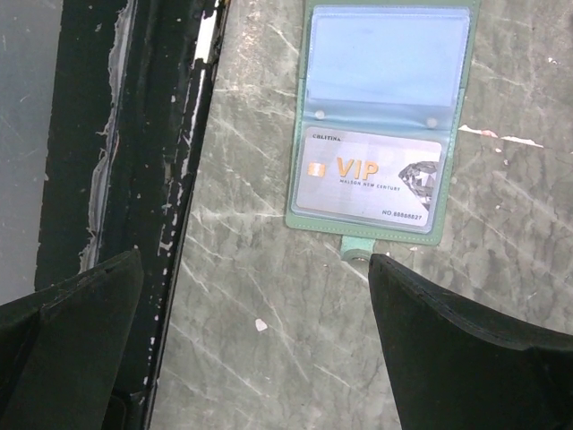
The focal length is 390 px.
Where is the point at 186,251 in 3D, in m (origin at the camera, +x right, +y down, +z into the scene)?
(-0.077, 0.028, 0.296)

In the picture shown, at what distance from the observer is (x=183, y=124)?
280 mm

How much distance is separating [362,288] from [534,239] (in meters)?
0.11

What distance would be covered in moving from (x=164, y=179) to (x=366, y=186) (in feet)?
0.49

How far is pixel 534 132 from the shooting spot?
247 mm

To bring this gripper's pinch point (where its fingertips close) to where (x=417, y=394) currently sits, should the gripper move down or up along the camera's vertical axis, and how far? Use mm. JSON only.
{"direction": "down", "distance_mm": 29}

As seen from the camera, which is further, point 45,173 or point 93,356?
point 45,173

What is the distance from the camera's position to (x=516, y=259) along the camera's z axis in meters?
0.26

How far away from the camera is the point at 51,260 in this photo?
0.31 metres

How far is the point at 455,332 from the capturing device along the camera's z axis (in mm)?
82

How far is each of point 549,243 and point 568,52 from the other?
11.6 cm

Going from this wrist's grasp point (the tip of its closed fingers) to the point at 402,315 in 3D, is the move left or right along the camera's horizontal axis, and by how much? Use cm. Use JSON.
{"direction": "right", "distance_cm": 4.6}

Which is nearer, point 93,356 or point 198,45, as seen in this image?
point 93,356

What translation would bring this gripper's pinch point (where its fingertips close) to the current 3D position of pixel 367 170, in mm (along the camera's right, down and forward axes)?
(66, -47, 108)

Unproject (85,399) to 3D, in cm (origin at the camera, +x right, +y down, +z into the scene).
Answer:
(-5.5, 5.0, 10.2)

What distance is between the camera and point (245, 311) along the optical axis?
29.7cm

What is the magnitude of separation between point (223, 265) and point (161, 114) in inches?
4.78

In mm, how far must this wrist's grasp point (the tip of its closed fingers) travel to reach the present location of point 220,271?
153

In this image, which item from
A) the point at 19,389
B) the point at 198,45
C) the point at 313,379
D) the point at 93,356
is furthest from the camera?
the point at 313,379

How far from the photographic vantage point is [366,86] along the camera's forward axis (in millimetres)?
248

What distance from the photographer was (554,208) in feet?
0.83

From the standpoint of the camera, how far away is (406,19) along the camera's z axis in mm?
240

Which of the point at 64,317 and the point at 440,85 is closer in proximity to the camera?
the point at 64,317

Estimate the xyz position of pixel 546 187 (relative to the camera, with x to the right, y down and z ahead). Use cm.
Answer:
(16.3, -1.7, 25.1)

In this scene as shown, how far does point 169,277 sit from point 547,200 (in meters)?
0.27

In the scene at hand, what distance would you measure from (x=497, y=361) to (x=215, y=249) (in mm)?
242

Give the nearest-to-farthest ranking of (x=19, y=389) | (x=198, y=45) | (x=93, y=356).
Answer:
(x=19, y=389), (x=93, y=356), (x=198, y=45)
